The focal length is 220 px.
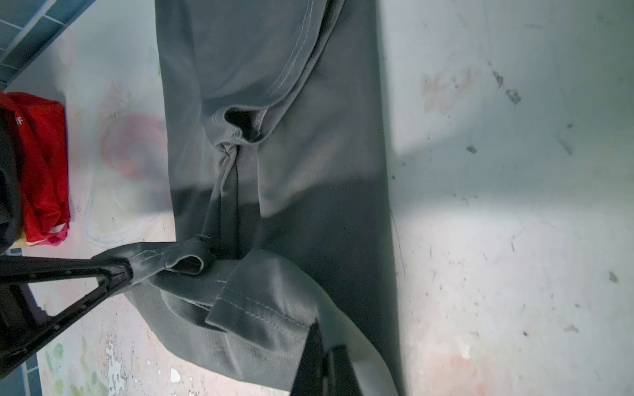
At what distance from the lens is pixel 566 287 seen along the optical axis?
0.122 metres

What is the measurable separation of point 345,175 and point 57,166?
0.462 meters

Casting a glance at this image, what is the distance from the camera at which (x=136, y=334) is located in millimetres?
307

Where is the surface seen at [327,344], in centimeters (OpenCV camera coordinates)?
(0.2, 4.6, 8.0)

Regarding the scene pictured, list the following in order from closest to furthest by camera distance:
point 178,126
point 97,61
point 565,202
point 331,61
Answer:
point 565,202 → point 331,61 → point 178,126 → point 97,61

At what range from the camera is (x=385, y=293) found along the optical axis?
16.0cm

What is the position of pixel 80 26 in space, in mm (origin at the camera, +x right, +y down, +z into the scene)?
(-334, -233, 310)

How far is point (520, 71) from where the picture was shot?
125mm

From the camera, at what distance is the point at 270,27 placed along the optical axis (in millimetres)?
174

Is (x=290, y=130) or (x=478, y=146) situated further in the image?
(x=290, y=130)

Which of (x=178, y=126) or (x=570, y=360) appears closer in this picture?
(x=570, y=360)

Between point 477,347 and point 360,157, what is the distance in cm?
13.8

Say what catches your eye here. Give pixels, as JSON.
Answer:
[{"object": "red bag", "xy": [41, 172]}]

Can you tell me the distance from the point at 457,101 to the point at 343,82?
2.99 inches

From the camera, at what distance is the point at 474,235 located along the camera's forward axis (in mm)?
138

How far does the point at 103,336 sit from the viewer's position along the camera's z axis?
347 mm

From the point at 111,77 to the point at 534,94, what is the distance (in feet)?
1.418

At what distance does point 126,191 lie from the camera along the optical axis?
29.1 cm
